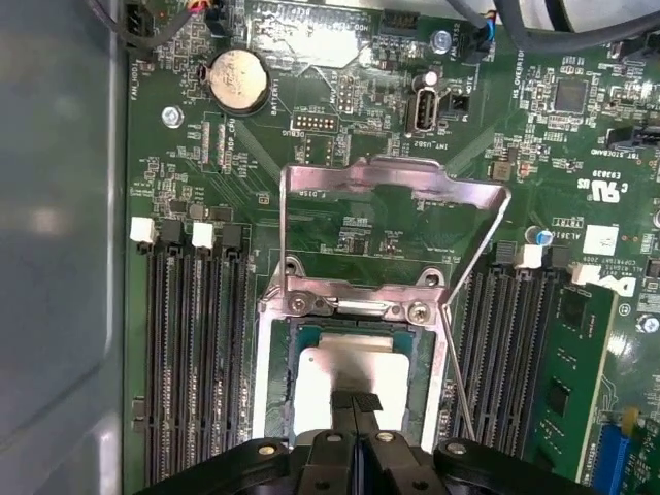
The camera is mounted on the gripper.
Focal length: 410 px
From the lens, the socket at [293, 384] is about 16.2 cm away.
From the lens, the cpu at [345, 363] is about 15.9 cm away.
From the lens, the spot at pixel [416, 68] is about 15.1 cm away.
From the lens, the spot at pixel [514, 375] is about 16.8 cm away.
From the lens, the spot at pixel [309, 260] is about 16.0 cm away.
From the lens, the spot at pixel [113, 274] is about 15.2 cm away.
